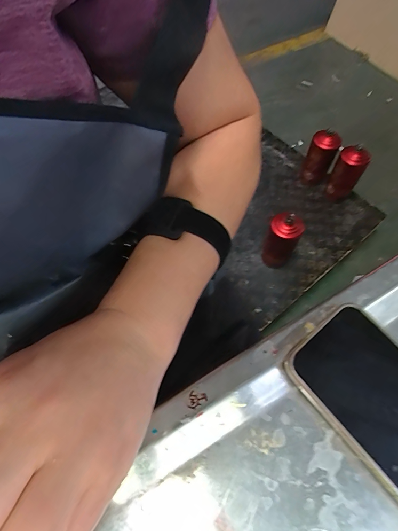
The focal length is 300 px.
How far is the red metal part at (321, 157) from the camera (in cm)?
91.3
